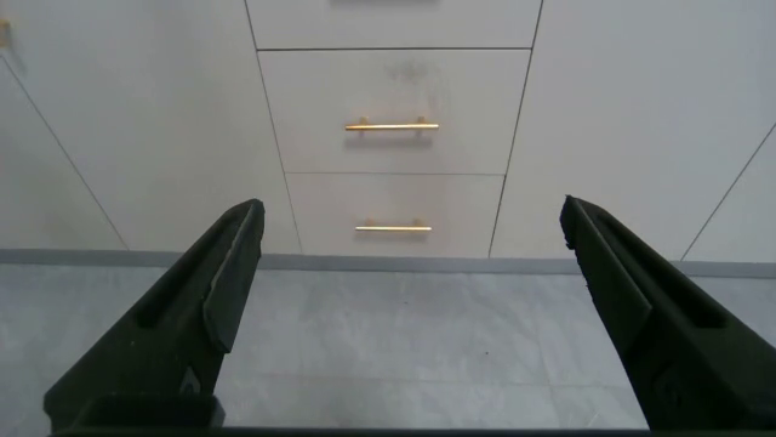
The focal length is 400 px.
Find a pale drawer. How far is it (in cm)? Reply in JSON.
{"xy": [337, 200], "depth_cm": 80.0}
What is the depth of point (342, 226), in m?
0.849
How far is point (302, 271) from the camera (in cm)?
100.3
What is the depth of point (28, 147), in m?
0.750
